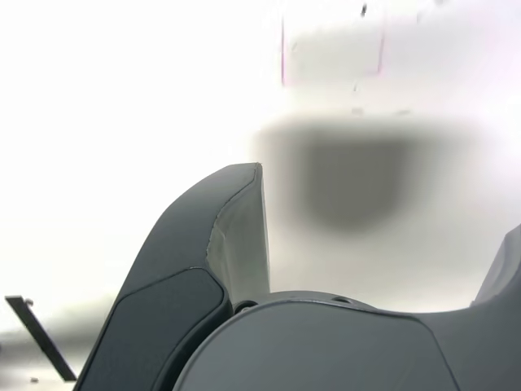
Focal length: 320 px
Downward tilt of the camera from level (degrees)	61
